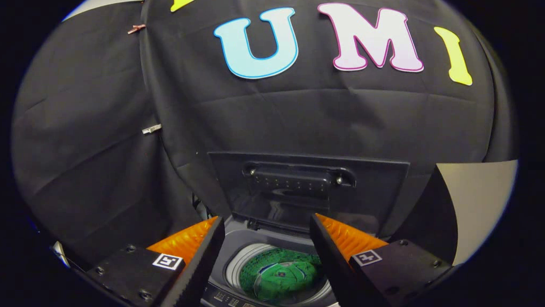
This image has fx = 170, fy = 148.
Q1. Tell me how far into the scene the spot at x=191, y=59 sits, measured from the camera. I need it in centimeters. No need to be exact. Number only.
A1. 57

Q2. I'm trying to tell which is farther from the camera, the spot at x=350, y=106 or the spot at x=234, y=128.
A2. spot at x=234, y=128

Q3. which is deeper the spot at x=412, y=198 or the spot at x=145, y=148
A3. spot at x=145, y=148

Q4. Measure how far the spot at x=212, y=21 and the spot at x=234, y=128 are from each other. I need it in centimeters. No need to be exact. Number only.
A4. 54

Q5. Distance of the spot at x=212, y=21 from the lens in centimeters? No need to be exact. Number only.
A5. 47

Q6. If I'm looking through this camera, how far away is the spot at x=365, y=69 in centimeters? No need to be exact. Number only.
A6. 45

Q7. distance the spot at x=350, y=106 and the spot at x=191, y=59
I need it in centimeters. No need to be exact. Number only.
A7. 67

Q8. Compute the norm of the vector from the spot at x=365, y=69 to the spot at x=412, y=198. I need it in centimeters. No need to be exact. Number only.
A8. 69

